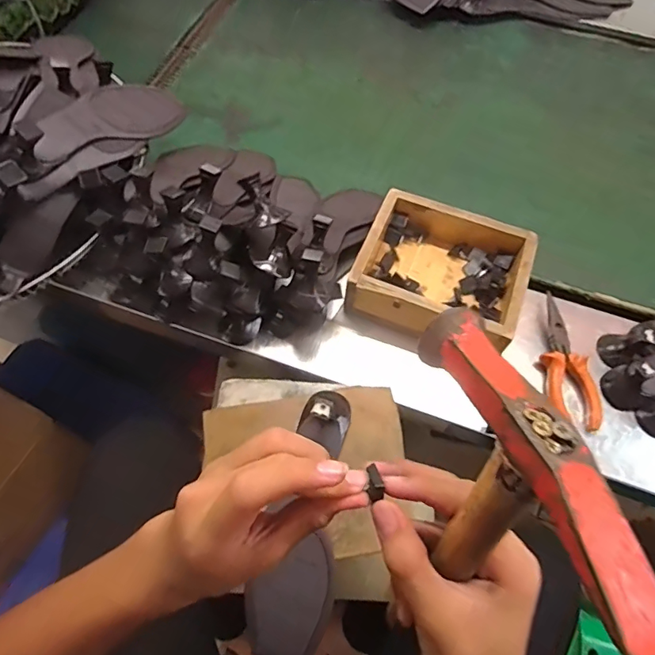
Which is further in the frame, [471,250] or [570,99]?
[570,99]

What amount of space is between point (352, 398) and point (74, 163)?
37.6 cm

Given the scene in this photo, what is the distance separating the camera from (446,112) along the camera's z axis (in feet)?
2.478

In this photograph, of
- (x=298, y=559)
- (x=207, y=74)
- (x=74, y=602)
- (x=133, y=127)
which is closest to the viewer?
(x=74, y=602)

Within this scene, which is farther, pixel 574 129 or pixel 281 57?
pixel 281 57

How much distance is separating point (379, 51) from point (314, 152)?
0.264 metres

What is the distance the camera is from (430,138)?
0.742 m

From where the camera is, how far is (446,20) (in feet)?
2.830

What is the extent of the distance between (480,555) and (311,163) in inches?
23.54

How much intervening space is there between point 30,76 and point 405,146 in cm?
49.2

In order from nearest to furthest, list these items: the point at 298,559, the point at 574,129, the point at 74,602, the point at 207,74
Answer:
1. the point at 74,602
2. the point at 298,559
3. the point at 574,129
4. the point at 207,74

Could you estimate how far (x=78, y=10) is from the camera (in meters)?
0.894

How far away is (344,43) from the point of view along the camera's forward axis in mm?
835

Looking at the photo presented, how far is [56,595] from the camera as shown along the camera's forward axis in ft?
1.071

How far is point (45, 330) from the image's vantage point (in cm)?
114.2

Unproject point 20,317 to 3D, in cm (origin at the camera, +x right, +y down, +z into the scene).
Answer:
(-92.3, -2.8, 144.4)

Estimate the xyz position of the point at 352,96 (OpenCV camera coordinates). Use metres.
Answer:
(0.041, -0.372, 0.772)

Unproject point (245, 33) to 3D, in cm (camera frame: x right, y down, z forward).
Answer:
(-14.7, -52.3, 85.4)

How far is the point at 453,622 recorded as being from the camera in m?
0.235

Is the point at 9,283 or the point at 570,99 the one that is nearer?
the point at 9,283

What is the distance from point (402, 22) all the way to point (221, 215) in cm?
59.5

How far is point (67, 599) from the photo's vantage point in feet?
1.039

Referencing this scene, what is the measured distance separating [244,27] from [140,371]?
89.1cm
